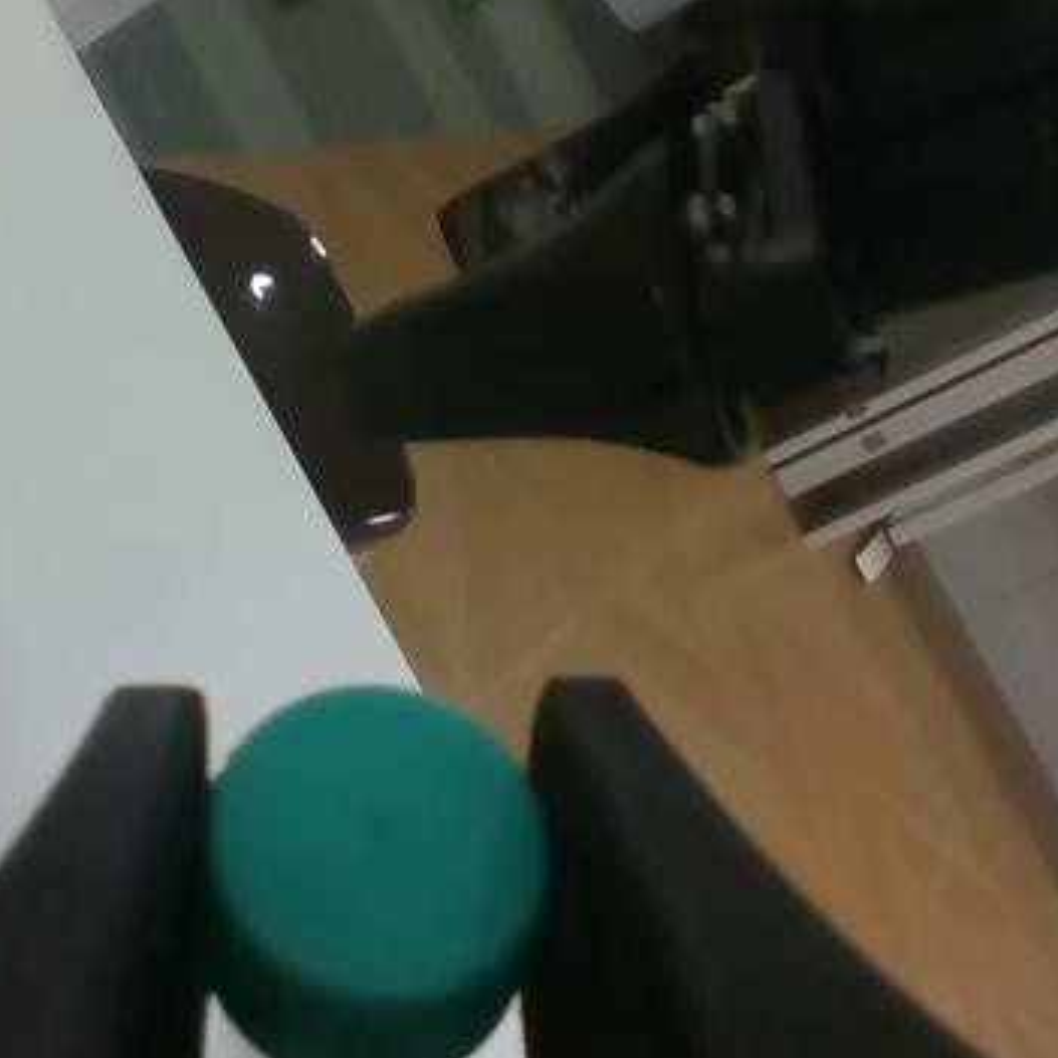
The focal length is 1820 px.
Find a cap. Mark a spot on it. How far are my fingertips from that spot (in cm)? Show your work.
Where the fingertips would meet: at (368, 815), depth ≈ 12.4 cm
Cap: at (378, 857), depth ≈ 10.8 cm
Forward = object depth − fingertip depth = 10.8 − 12.4 = -1.6 cm
Right of the fingertips ≈ 0.0 cm
Down from the fingertips ≈ -0.2 cm
Total distance = √(forward² + right² + down²) = √((-1.6)² + 0.0² + (-0.2)²) = 1.6 cm
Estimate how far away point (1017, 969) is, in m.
3.354
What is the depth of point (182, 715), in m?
0.115
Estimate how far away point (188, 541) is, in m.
0.601
